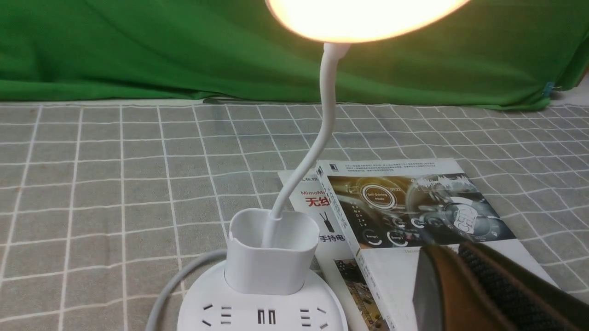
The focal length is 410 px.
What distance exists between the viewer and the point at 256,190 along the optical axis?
489 millimetres

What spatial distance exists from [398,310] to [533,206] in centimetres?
31.8

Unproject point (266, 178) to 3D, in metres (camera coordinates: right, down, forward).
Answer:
(-0.036, 0.009, 0.509)

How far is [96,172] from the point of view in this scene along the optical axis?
18.41 inches

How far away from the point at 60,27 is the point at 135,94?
0.398 feet

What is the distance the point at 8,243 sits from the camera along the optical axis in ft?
1.235

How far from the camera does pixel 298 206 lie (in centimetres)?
46.8

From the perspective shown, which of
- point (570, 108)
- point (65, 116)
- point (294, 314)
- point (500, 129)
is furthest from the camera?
point (570, 108)

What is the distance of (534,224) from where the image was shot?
1.718ft

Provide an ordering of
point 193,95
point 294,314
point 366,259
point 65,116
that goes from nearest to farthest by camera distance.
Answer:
point 294,314 < point 366,259 < point 65,116 < point 193,95

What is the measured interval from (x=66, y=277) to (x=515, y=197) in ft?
1.763

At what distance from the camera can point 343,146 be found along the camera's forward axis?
1.936 feet

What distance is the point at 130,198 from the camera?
17.52 inches

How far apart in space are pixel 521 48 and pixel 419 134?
251 millimetres

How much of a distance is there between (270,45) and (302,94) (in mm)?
92

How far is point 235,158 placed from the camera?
0.530 metres

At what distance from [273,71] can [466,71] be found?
0.338 meters

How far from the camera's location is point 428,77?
27.83 inches

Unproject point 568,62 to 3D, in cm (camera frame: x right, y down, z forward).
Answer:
(50.9, -20.2, 77.6)

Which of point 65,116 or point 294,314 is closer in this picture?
point 294,314

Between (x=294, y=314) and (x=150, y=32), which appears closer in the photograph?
(x=294, y=314)

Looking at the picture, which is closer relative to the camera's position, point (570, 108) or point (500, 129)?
point (500, 129)

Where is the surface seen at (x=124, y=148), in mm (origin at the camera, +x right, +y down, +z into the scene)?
(-209, -27, 509)
